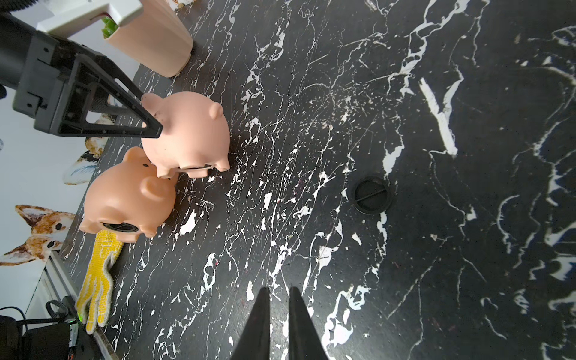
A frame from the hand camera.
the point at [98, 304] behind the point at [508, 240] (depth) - 22.0 cm
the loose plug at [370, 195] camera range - 19.3 cm
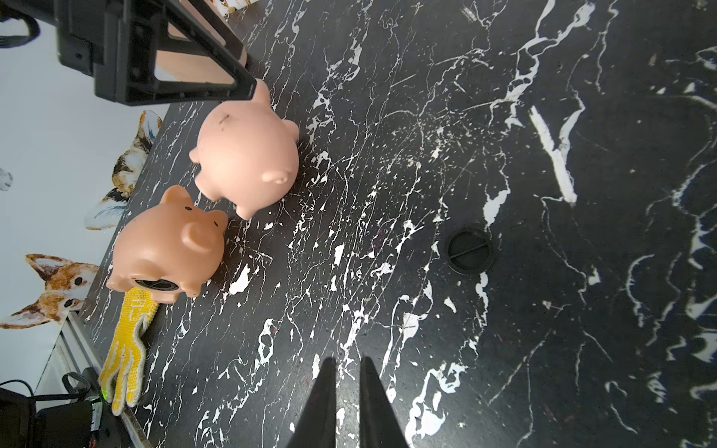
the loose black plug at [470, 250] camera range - 19.4 cm
